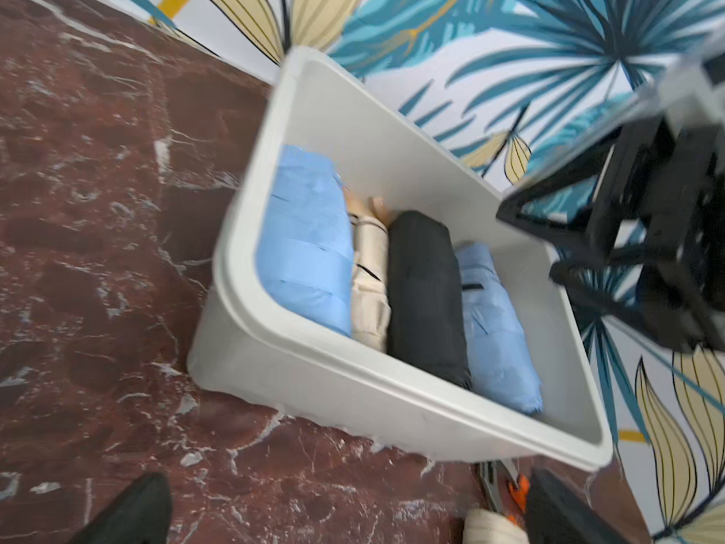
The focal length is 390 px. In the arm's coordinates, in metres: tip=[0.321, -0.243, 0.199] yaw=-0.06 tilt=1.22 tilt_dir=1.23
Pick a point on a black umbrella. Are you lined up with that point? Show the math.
Black umbrella: pixel (423, 290)
Going straight down, the gripper lands at: (139, 541)
Gap right in the image ≈ 0.119 m
Gap up in the image ≈ 0.138 m
Image right, in the arm's axes = (cos(yaw), sin(yaw)) = (cos(-0.06), sin(-0.06)) = (0.998, -0.060)
Image up, in the arm's axes = (-sin(yaw), cos(yaw)) = (0.060, 0.998)
Move = gap right · image right + gap up · image up = 0.119 · (0.998, -0.060) + 0.138 · (0.060, 0.998) = (0.127, 0.131) m
New position = tip + move = (0.321, -0.243) + (0.127, 0.131) = (0.448, -0.112) m
Length of the move = √(0.127² + 0.131²) = 0.182 m
Lined up (within 0.02 m)? 0.182 ≥ 0.02, so no
